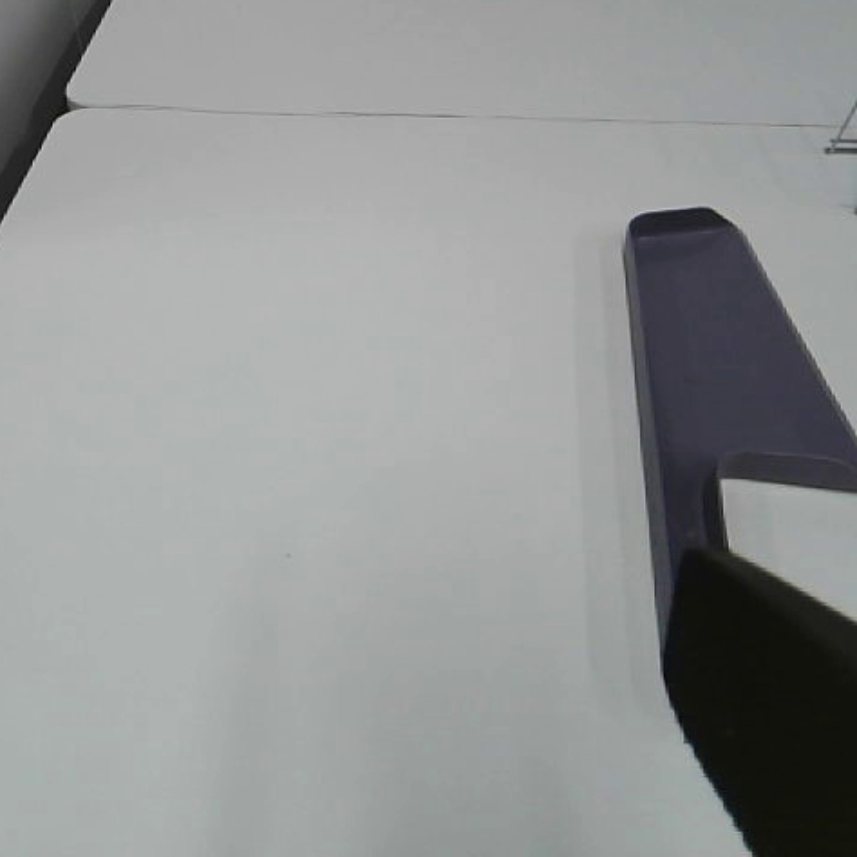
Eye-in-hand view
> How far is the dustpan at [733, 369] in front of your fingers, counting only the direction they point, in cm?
35.2 centimetres.
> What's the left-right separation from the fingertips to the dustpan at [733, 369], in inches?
9.3 inches to the right.
